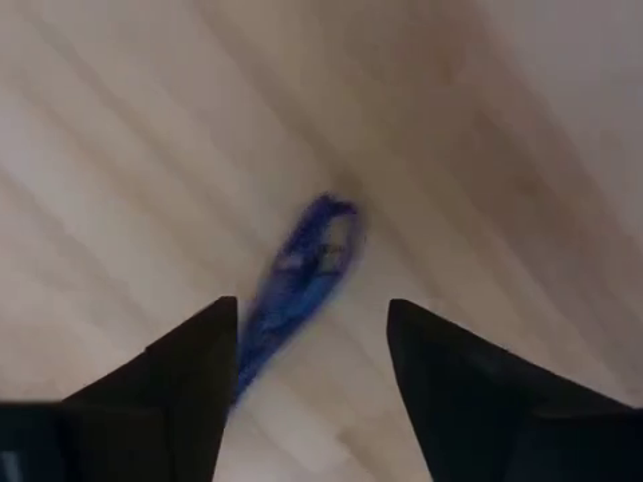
**Question:** Can you tell me which is farther away, pixel (x=472, y=184) or pixel (x=70, y=208)?
**Answer:** pixel (x=70, y=208)

**Question:** please estimate depth for pixel (x=265, y=340)
Measure in inches. Just the number.
**Answer:** 5.8

**Question:** Is pixel (x=223, y=450) or pixel (x=352, y=249) the nearer one?
**Answer:** pixel (x=352, y=249)

